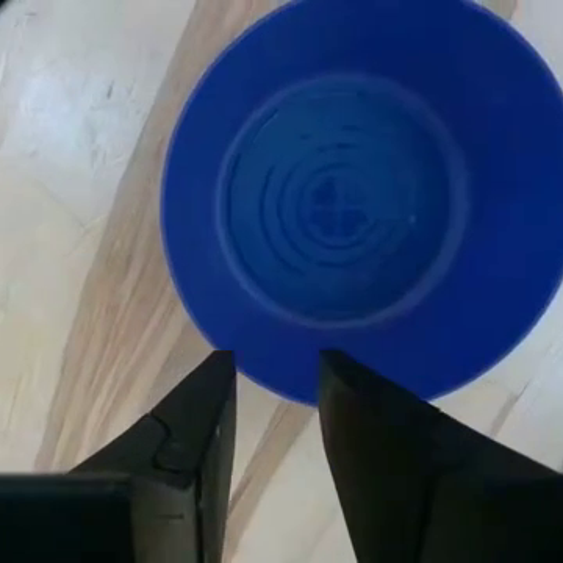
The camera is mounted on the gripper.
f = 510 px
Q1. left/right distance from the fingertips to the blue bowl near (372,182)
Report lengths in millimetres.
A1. That's 42 millimetres to the right.

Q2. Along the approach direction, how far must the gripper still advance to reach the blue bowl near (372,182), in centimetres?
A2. 9.8 centimetres forward.

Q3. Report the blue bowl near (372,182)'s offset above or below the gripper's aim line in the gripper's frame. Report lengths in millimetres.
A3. Move the gripper 27 millimetres up.

